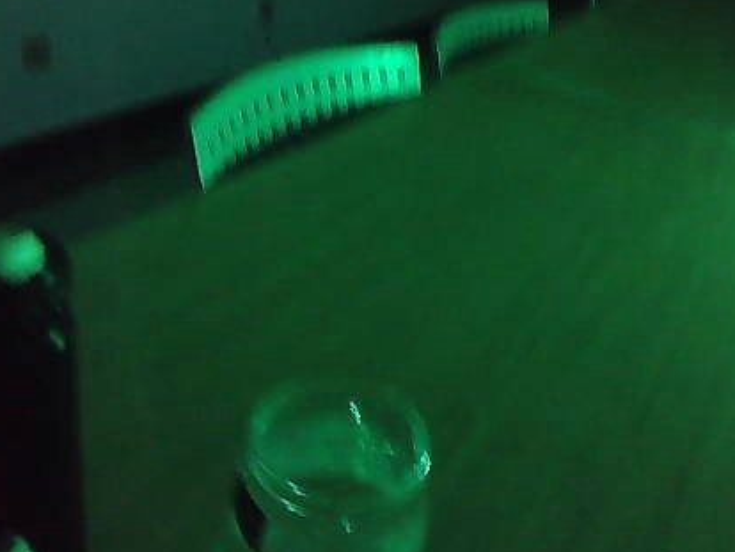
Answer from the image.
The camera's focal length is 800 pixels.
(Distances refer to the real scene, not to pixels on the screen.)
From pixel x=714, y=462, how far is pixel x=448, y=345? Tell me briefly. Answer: Around 23.1 centimetres.
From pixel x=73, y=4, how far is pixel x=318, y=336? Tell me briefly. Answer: Around 223.1 centimetres.
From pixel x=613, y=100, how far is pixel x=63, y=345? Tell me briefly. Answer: Around 117.8 centimetres.
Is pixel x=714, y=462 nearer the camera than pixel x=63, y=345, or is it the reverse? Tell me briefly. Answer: The closer one is pixel x=63, y=345.
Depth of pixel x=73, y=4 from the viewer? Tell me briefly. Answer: 254.6 centimetres from the camera.
